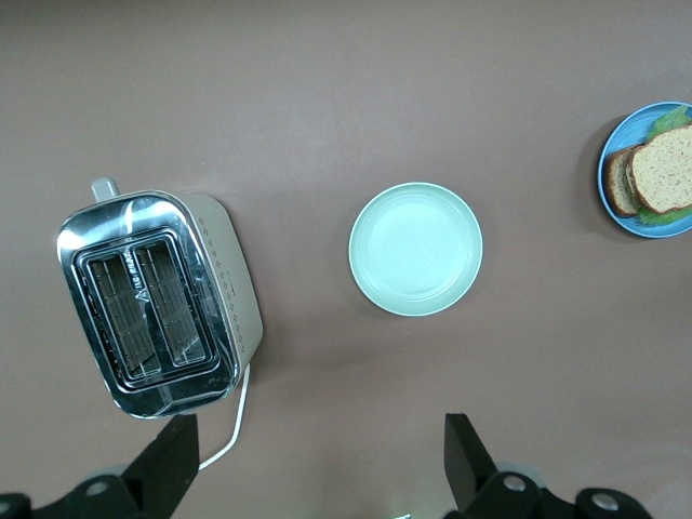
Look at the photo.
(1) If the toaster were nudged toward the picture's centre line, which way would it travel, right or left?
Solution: Right
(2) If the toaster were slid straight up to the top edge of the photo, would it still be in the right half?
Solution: No
